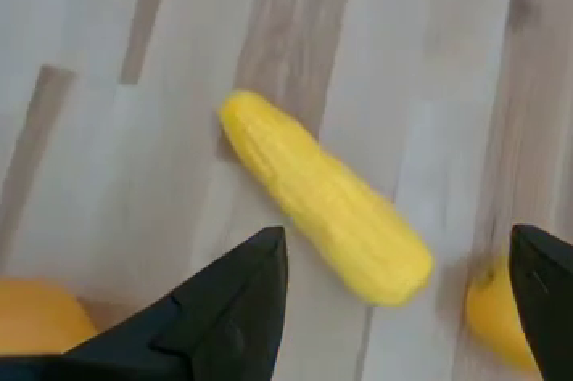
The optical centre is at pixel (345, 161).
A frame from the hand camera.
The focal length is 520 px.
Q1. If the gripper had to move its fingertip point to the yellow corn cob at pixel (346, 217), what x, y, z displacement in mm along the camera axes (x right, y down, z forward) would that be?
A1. (-13, 5, 111)

